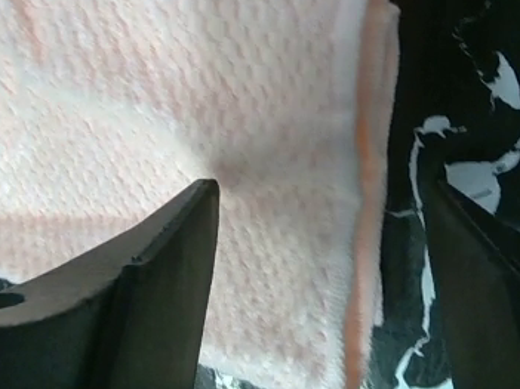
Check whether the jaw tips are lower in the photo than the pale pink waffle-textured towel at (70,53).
yep
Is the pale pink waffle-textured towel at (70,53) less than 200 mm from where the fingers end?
yep
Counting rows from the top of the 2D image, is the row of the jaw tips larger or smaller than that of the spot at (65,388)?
smaller
